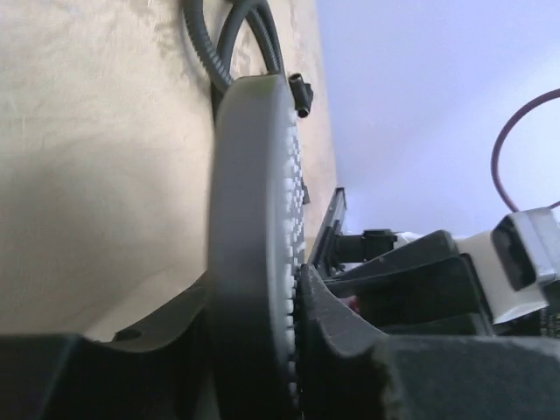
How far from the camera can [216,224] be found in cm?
8.0

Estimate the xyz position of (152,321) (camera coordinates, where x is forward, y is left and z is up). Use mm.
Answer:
(82, 32, -26)

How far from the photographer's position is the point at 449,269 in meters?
0.235

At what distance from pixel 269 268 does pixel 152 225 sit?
0.145 meters

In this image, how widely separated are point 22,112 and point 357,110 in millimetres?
875

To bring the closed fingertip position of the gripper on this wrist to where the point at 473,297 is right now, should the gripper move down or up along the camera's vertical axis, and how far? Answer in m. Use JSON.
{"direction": "down", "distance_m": 0.030}

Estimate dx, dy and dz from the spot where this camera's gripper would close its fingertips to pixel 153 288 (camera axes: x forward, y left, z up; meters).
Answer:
(0.050, 0.069, -0.020)

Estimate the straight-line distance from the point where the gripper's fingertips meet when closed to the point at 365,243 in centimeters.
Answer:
61.0

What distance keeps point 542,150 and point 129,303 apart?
3.264 feet

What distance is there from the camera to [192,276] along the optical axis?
0.780 feet

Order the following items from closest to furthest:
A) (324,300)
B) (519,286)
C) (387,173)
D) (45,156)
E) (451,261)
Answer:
(324,300) < (45,156) < (519,286) < (451,261) < (387,173)

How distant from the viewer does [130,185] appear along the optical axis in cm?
18.6

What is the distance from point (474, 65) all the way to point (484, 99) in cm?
8.6

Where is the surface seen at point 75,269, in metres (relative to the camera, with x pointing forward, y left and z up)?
(0.150, 0.093, -0.025)

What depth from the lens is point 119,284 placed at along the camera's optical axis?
0.173 m

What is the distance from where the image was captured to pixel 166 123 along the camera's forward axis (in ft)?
0.725

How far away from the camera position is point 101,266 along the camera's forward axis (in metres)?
0.164

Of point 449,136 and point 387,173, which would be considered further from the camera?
point 387,173

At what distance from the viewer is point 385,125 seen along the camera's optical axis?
91.8cm

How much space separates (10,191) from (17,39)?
60mm

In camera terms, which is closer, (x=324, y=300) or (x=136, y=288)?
(x=324, y=300)

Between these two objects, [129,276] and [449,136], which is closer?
[129,276]

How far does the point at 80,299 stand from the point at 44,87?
92mm

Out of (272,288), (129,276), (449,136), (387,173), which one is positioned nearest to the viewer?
(272,288)

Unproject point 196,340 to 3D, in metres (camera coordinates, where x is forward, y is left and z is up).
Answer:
(0.083, 0.022, -0.031)

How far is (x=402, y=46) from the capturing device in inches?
32.93

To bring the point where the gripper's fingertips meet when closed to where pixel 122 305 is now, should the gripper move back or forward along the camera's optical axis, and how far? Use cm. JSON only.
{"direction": "forward", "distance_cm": 2.7}
